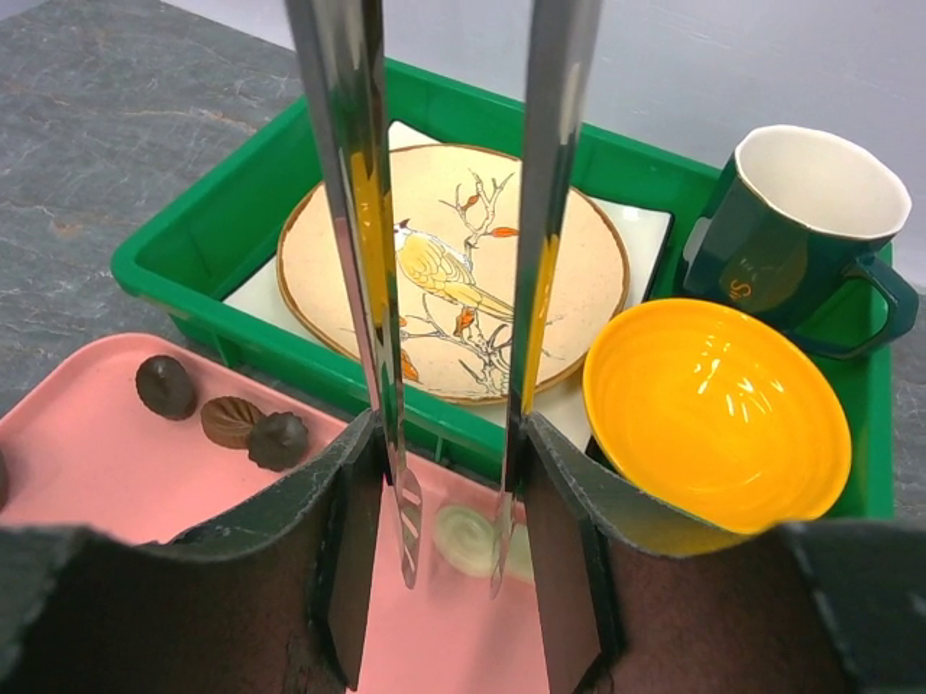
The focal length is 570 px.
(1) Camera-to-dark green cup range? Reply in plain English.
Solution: The depth at the dark green cup is 25 cm.
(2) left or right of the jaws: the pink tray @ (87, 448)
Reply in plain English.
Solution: To reach the pink tray, the hand has to go left.
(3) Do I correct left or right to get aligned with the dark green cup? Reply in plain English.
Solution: Horizontally, the dark green cup is offset from the gripper to the right.
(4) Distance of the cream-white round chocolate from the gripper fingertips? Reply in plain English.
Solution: The separation between the fingertips and the cream-white round chocolate measures 13 cm.
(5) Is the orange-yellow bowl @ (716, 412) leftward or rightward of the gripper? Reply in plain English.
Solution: For alignment with the orange-yellow bowl, the direction of travel is right.
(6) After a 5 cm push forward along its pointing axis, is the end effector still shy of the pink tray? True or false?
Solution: true
